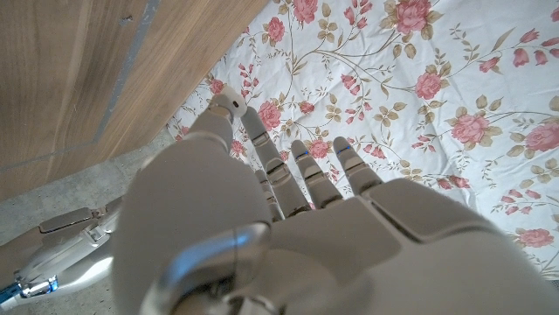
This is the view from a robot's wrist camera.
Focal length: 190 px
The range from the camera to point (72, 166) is 60.6 cm.
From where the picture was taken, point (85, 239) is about 19.7 cm away.
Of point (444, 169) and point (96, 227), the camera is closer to point (96, 227).
